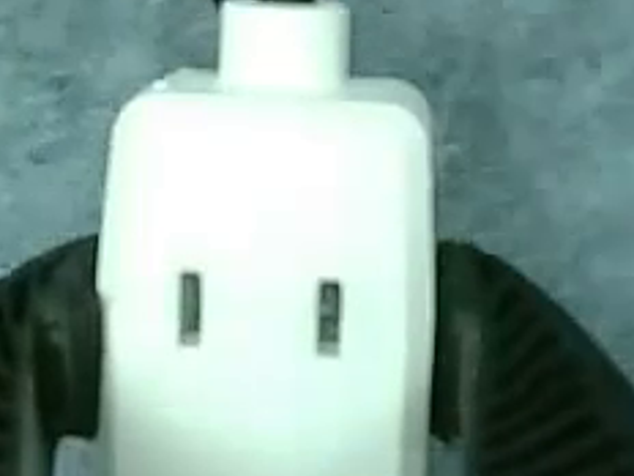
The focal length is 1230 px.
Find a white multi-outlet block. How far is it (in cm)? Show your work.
Location: (266, 228)
Edges: (105, 321), (433, 321)
Apparent span = 433 - 105 = 328 px
Real span ~ 2.9 cm
Depth = focal length * real span / apparent span = 1230 * 2.9 / 328 = 10.9 cm
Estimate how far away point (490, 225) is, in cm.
15.9
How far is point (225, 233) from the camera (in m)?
0.106
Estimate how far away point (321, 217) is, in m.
0.104
